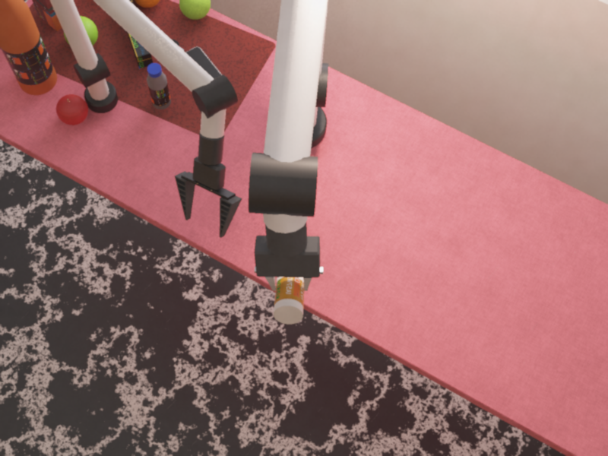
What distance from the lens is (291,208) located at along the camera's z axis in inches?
45.87

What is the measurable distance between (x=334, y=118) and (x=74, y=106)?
23.05 inches

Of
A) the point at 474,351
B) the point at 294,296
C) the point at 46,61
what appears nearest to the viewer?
the point at 294,296

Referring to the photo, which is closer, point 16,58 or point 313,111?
point 313,111

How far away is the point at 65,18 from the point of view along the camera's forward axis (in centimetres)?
155.9

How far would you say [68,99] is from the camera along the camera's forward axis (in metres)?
1.72

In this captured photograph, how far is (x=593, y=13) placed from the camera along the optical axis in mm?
1718

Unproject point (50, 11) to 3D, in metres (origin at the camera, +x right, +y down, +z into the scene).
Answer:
(-0.591, -0.506, 1.809)

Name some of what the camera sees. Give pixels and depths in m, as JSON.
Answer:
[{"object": "bottle", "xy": [158, 87], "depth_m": 1.715}]

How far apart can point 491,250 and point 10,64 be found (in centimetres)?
112.8

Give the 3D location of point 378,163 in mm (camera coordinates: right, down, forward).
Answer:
(170, -146, 1760)

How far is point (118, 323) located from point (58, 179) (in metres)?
0.55

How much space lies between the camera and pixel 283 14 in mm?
1198

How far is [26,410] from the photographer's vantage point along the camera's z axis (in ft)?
7.38

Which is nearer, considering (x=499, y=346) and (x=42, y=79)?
(x=499, y=346)

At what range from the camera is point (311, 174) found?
45.28 inches

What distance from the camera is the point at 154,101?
177.0 cm

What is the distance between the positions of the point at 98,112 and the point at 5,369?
3.125 feet
